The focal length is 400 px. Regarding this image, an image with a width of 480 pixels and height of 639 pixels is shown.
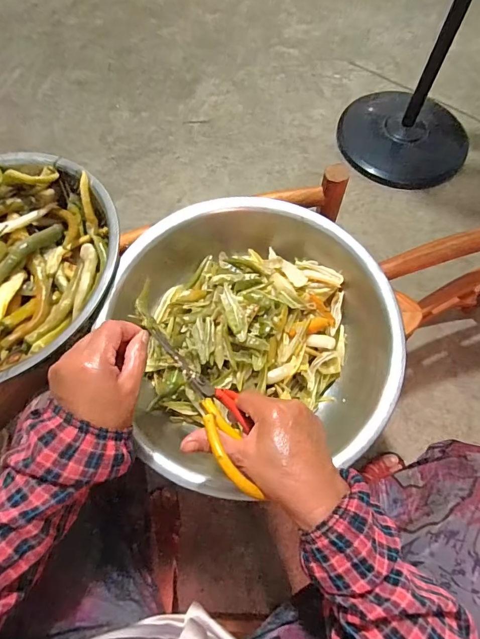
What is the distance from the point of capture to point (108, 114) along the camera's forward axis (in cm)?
130.7

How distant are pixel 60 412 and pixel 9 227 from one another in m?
0.331

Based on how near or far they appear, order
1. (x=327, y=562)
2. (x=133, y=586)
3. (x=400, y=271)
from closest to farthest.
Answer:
1. (x=327, y=562)
2. (x=133, y=586)
3. (x=400, y=271)

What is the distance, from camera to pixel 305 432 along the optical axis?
13.42 inches

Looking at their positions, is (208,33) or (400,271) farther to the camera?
(208,33)

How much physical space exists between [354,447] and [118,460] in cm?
24.5

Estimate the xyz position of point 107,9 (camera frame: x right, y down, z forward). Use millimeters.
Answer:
(-531, -1240, 1581)

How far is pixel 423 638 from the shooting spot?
292 millimetres

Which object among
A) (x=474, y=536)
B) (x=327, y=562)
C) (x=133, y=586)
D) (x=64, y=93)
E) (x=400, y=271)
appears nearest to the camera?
(x=327, y=562)

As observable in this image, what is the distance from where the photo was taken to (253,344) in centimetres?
46.8

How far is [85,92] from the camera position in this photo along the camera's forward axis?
135.6cm

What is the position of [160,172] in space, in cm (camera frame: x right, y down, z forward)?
(-24.1, -44.5, 119.6)

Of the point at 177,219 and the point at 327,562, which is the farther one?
the point at 177,219

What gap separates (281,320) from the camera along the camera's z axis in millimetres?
485

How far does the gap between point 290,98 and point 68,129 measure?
2.426ft

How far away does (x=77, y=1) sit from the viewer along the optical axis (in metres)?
1.612

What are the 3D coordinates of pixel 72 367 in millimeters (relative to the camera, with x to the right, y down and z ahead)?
(-137, 39, 323)

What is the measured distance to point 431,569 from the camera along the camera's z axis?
1.193 ft

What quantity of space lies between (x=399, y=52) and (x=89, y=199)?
1.430 metres

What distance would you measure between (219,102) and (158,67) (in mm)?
287

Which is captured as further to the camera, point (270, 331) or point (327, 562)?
point (270, 331)

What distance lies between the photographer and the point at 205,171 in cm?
120.5

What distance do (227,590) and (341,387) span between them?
51.3cm
